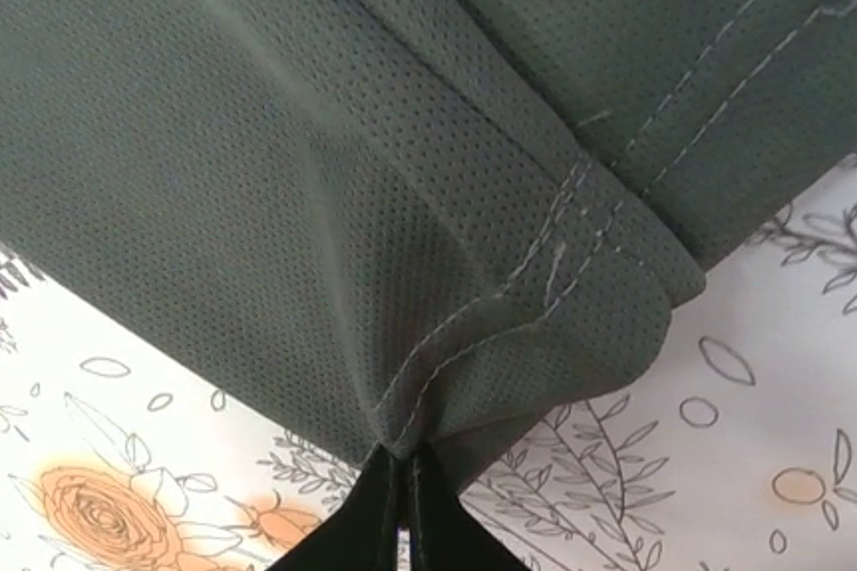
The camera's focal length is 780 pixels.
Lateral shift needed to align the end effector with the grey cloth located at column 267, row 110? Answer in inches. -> 0.8 in to the left
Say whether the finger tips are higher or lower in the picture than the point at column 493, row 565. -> Higher
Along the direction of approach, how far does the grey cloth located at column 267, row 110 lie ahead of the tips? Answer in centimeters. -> Approx. 2.3 cm
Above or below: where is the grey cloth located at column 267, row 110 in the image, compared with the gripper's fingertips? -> Above
